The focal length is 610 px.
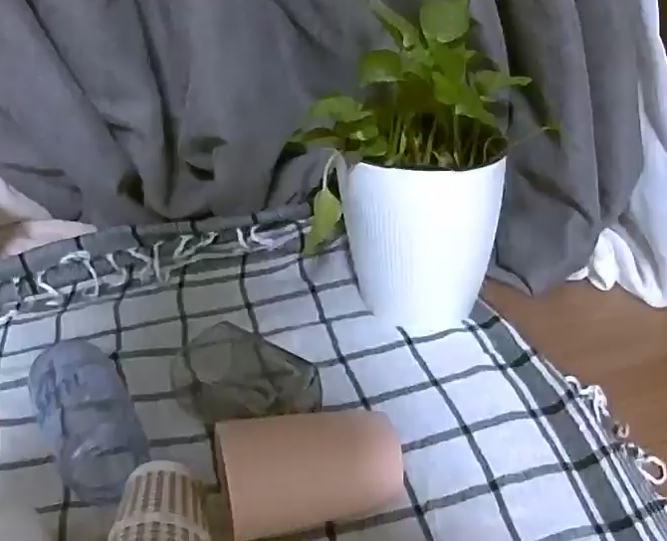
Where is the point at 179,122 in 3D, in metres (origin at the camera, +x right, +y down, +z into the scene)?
(-0.140, -0.147, 0.571)

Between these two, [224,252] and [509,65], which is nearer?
[509,65]

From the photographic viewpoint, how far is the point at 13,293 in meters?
0.583

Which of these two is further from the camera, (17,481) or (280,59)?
(280,59)

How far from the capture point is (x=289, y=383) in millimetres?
470

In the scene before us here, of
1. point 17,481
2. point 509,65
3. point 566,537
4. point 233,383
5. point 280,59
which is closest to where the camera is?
point 566,537

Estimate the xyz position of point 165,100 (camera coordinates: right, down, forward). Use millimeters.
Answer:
(-152, -170, 566)

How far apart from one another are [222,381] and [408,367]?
0.151 meters

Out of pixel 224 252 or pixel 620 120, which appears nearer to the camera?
pixel 620 120

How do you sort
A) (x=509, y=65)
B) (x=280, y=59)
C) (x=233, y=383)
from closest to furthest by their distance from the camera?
1. (x=233, y=383)
2. (x=509, y=65)
3. (x=280, y=59)

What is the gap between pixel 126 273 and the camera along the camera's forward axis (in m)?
0.612

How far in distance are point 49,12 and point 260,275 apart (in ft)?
1.077

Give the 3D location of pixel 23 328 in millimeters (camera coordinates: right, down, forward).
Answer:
(-309, 50, 559)

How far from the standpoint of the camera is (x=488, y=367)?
0.488 metres

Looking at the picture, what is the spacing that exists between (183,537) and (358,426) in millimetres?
124

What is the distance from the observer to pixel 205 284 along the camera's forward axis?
0.606 metres

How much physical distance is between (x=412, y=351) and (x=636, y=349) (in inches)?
8.65

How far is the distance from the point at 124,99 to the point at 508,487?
1.522 ft

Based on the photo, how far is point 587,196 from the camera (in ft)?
1.740

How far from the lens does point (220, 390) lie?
47.2 centimetres

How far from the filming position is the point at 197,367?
1.623 ft

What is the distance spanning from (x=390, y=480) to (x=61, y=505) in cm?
22.8

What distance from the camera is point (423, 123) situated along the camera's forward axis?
0.494 metres
